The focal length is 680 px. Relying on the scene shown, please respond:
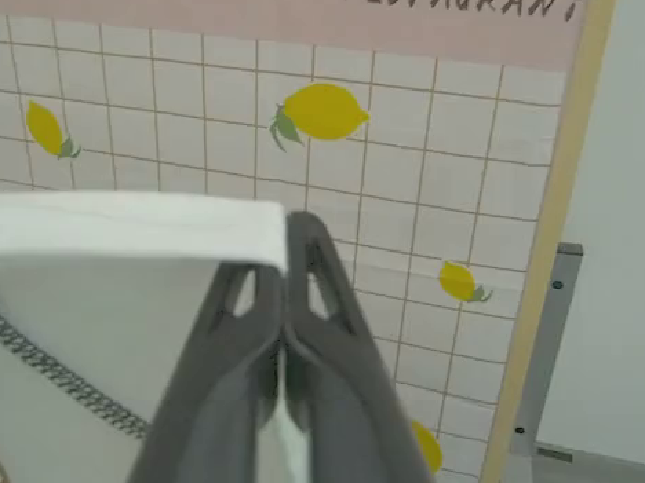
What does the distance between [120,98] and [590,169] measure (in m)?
0.49

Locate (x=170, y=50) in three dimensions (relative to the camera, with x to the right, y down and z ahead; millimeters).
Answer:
(-132, -167, 576)

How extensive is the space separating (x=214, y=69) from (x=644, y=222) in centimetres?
48.5

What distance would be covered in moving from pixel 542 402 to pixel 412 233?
378 millimetres

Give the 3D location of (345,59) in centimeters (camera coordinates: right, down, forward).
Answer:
(1.9, -14.6, 54.3)

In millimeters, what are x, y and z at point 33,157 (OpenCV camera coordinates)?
(-294, -84, 670)

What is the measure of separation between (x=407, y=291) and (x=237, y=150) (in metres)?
0.20

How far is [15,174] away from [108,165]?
11.4 cm

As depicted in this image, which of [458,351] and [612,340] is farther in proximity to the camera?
[612,340]

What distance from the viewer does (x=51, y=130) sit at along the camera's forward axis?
647 millimetres

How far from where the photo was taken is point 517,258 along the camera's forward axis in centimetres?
59.1

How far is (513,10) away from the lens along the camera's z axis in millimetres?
495

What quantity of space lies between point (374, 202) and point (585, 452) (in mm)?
531

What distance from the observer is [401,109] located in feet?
1.81

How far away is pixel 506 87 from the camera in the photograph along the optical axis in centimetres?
52.3

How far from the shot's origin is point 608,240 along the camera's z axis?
0.78 metres

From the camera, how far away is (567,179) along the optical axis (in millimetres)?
548

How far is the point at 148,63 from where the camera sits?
0.59 metres

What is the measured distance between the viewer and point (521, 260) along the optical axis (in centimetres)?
59.2
